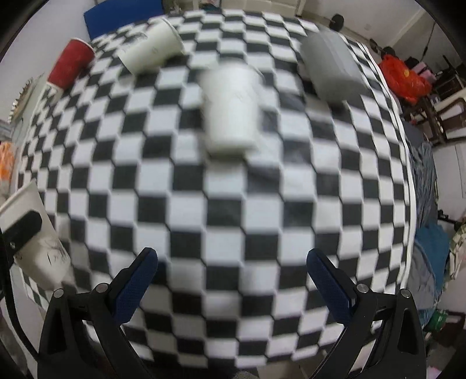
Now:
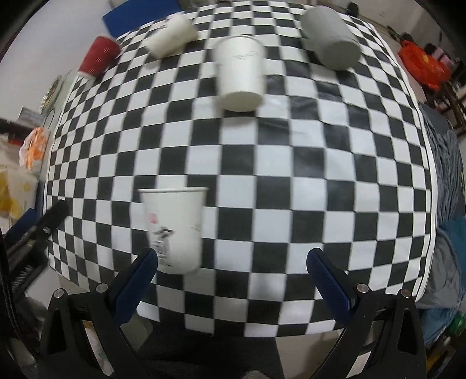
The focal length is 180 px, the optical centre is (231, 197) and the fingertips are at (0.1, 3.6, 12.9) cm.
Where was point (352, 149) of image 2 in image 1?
[341, 199]
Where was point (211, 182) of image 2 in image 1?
[195, 239]
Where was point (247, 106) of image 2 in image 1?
[237, 153]
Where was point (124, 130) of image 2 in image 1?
[94, 165]
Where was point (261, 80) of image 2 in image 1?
[255, 123]
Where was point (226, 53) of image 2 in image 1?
[218, 88]
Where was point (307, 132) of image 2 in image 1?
[299, 182]
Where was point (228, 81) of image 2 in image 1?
[219, 125]
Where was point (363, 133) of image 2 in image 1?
[353, 180]
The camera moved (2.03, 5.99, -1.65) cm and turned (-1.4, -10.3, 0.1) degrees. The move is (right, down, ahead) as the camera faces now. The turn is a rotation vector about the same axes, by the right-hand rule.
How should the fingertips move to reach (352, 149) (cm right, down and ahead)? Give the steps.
In image 1: (341, 199)
Lens distortion: too large to triangulate
Depth ≈ 19.4 cm
Right of the camera ≈ 16.1 cm
Down from the camera ≈ -6.3 cm
From the fingertips = (right, down, depth) − fingertips = (16.1, -6.3, 19.4) − (0.1, 3.6, 12.9) = (16.0, -9.9, 6.5) cm
Would the fingertips close on that exact spot? no
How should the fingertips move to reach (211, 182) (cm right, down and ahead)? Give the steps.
In image 1: (195, 239)
Lens distortion: small
Corrected for the turn = (195, 239) rotated by (1.4, 10.3, -0.1) degrees = (228, 234)
Disparity in y = 234 − 182 = 52 px
Pixels from centre = 234 − 197 = 37 px
Depth = (focal length × move down − pixels from centre × move ahead) ÷ disparity = (180 × 5.99 − 37 × (-1.65)) ÷ 52 = (1078.2 − (-61.05)) ÷ 52 = 1139.25 ÷ 52 = 21.9 cm
Right of the camera = (x − centre x) × depth ÷ focal length = (211 − 231) × 21.9 ÷ 180 = -2.4 cm
Down from the camera = (y − centre y) × depth ÷ focal length = (182 − 197) × 21.9 ÷ 180 = -1.8 cm
From the fingertips = (right, down, depth) − fingertips = (-2.4, -1.8, 21.9) − (0.1, 3.6, 12.9) = (-2.5, -5.4, 9.0) cm
Would the fingertips close on that exact spot? no
